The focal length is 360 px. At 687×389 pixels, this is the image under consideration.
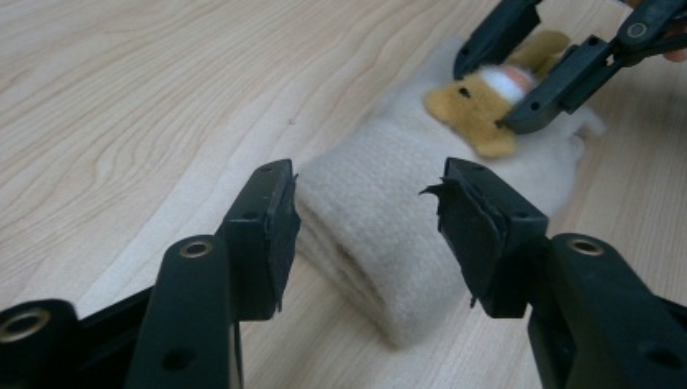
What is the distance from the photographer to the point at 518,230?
0.072m

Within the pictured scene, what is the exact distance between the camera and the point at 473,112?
0.141 m

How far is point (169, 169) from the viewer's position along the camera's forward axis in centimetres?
16.6

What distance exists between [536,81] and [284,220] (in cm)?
12.6

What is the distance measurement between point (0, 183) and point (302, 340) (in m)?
0.145

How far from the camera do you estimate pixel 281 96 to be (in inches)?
7.87

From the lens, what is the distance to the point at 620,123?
9.14 inches

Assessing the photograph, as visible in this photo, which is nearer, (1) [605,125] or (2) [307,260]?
(2) [307,260]

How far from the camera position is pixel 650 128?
0.769 feet

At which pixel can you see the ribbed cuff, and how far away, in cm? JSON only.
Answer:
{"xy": [374, 235], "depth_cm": 12.3}

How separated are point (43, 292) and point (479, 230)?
155mm

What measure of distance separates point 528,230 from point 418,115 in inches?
3.27

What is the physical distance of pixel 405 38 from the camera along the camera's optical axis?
0.798ft

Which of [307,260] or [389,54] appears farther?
[389,54]

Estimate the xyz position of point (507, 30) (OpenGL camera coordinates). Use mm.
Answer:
(68, 68, -146)

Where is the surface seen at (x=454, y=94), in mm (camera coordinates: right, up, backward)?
(45, 41, -144)

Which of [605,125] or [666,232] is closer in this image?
[666,232]

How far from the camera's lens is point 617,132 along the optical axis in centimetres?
22.7
